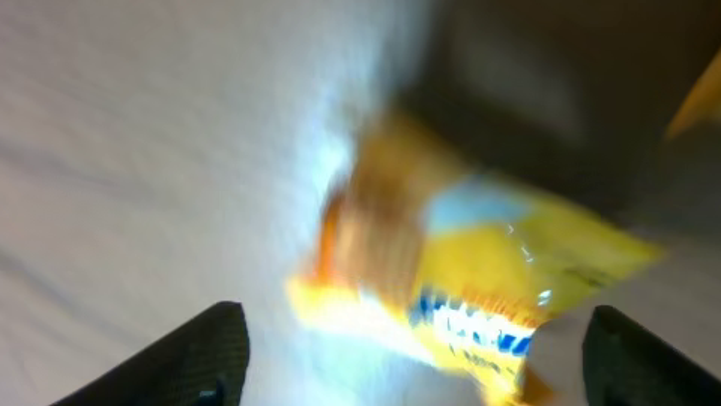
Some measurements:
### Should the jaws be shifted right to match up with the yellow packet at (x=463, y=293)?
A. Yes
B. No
A

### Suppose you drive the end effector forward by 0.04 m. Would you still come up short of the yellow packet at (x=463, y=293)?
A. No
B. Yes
A

